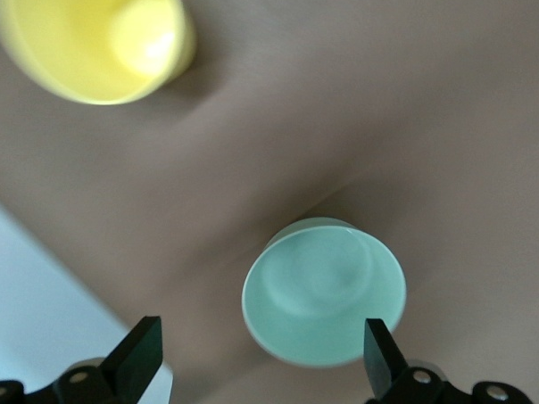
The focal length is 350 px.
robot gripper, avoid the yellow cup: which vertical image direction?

Down.

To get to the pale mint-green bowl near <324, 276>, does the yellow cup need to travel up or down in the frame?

Down.

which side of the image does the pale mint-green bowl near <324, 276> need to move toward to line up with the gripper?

Left.

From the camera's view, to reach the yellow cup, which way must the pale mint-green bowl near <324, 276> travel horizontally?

Left.

